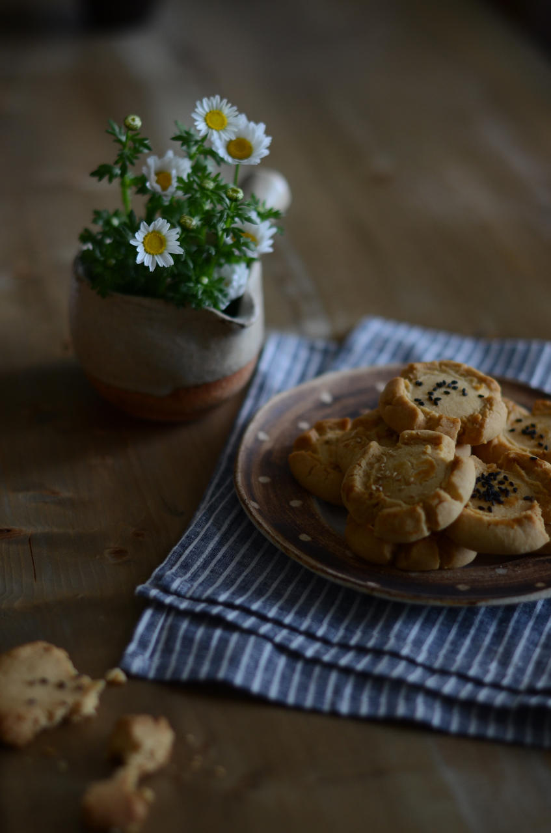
The longest measurement of the glazed pot rim at (166, 304) is around 91 mm.
The real width of the round cookie at (408, 485) is roughly 58 mm.
The distance between the camera and the glazed pot rim at (166, 304) comes out to 583 mm.
Taking its longest dimension, the flower arrangement in pot at (177, 265) measures about 158 mm.
